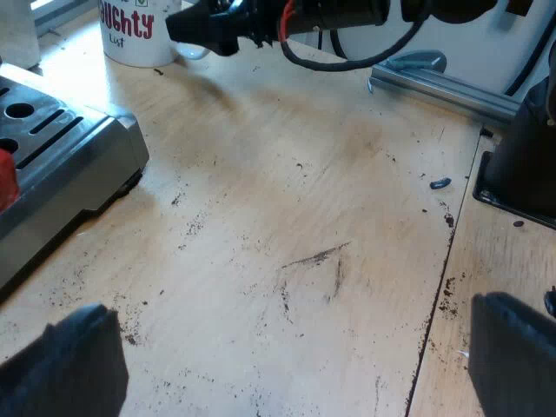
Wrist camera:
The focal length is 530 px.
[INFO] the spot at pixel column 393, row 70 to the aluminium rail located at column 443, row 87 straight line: 5.9 centimetres
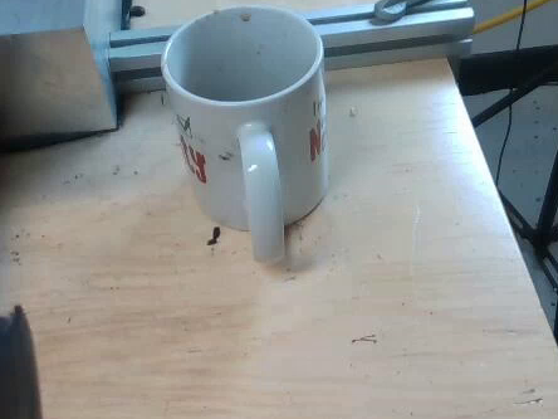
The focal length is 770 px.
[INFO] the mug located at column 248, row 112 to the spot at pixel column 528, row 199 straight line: 114.8 centimetres
